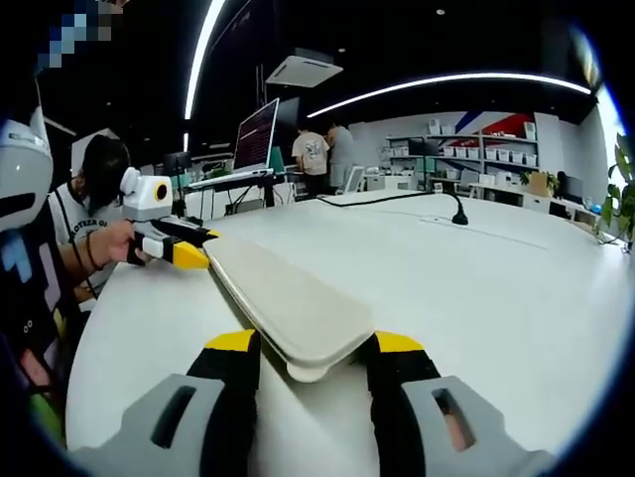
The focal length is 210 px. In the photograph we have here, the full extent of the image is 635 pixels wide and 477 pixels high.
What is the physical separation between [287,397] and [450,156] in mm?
5145

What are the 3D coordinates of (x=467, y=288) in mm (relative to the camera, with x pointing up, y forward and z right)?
(-46, 150, 140)

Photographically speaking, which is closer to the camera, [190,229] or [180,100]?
[190,229]

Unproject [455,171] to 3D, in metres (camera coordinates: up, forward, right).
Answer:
(1.513, 3.750, 3.175)

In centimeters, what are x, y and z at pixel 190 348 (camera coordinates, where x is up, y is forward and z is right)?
(-7.5, 10.9, -8.5)

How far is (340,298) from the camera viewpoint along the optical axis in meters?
0.12

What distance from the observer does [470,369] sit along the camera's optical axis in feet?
0.25

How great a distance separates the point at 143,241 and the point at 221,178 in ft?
1.17

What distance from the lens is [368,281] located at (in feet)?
0.61

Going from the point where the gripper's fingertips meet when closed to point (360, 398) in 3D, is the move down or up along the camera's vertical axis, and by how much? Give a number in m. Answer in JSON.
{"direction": "down", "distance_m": 0.023}

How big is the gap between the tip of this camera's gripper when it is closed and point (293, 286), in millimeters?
36

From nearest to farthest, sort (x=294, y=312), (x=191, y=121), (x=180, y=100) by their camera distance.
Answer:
(x=294, y=312)
(x=180, y=100)
(x=191, y=121)

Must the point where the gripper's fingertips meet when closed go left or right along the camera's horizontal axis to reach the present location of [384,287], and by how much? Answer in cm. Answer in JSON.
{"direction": "right", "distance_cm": 5.0}

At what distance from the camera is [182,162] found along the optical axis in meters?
3.03

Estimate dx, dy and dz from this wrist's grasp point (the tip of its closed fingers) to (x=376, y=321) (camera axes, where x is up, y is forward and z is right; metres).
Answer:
(-0.003, 0.006, 0.032)

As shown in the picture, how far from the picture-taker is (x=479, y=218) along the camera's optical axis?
380 millimetres

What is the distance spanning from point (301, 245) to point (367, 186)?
3.25 m

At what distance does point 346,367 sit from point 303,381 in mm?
34

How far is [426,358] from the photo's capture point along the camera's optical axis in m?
0.07

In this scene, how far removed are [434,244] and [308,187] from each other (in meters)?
2.48

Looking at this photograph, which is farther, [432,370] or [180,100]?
[180,100]

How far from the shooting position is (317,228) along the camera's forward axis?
37.8 cm

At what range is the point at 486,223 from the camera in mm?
341

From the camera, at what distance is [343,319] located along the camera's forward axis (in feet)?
0.33

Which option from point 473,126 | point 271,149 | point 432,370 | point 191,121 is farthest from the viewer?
point 191,121

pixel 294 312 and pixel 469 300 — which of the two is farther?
pixel 469 300

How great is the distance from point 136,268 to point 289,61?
9.810ft
